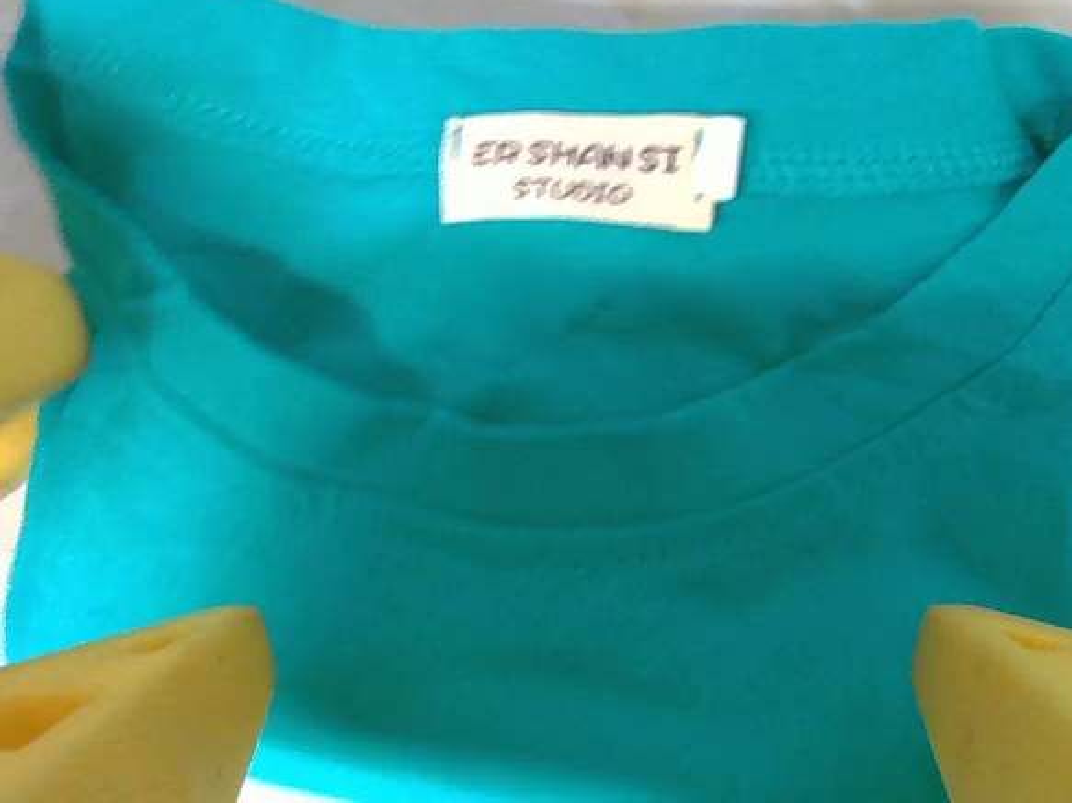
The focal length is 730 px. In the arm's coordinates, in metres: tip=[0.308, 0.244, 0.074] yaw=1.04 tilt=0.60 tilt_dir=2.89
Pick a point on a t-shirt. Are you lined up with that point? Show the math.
T-shirt: at (594, 509)
Where the gripper would land if it went straight down: (628, 595)
Gap right in the picture ≈ -0.006 m
Gap up in the picture ≈ 0.014 m
Picture right, in the arm's axes = (cos(yaw), sin(yaw)) = (cos(1.04), sin(1.04)) = (0.506, 0.862)
Picture up, in the arm's axes = (-sin(yaw), cos(yaw)) = (-0.862, 0.506)
Move = gap right × picture right + gap up × picture up = -0.006 × (0.506, 0.862) + 0.014 × (-0.862, 0.506) = (-0.015, 0.002) m
New position = tip + move = (0.308, 0.244) + (-0.015, 0.002) = (0.293, 0.246) m
Distance to move = √((-0.015)² + 0.002²) = 0.015 m
Lined up (within 0.02 m)? 0.015 < 0.02, so yes
